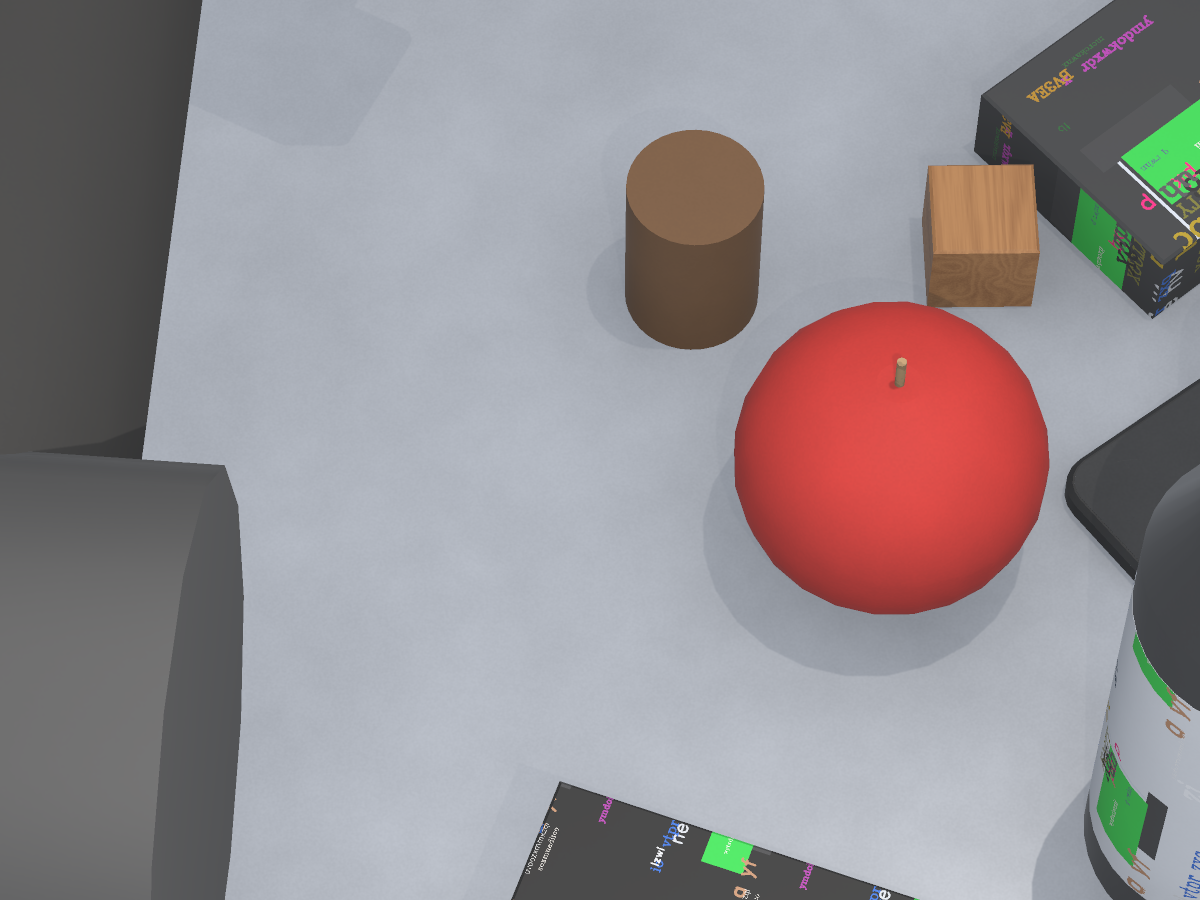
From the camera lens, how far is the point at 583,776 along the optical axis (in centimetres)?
114.6

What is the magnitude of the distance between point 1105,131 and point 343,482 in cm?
22.6

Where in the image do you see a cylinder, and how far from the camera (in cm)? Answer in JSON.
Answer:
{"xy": [693, 239], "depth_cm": 116.6}

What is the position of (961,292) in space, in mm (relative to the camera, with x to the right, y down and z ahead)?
(97, -42, 1210)

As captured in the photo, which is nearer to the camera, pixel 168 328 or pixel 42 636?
pixel 42 636

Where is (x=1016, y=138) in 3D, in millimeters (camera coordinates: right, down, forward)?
(113, -84, 1217)

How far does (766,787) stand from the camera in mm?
1145

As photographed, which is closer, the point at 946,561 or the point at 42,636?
the point at 42,636

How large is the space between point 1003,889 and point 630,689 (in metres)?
0.109

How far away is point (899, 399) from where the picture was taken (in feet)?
3.661

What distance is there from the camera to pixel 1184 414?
1.191 m

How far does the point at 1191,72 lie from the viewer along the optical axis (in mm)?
1222

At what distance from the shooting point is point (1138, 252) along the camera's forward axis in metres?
1.198

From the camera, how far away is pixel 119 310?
722 millimetres

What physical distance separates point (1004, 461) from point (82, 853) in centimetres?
51.8

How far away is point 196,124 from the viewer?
124.7 centimetres

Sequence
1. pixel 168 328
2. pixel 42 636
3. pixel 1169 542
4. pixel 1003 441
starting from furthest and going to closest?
pixel 168 328
pixel 1003 441
pixel 1169 542
pixel 42 636

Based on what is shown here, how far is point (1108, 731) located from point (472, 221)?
0.252 meters
